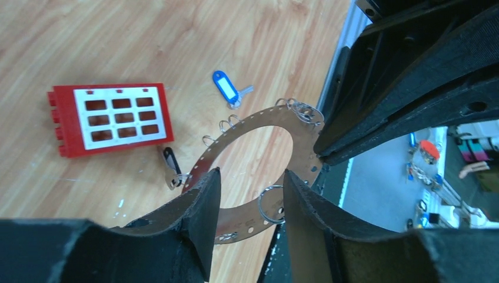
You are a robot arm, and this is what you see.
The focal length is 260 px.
> How far are the fingers' ends from the black-headed key at <170, 160>?
approx. 17.7 cm
> Is the gap between the fingertips and the blue-headed key at <226, 88> smaller than 40 cm? (yes/no)
yes
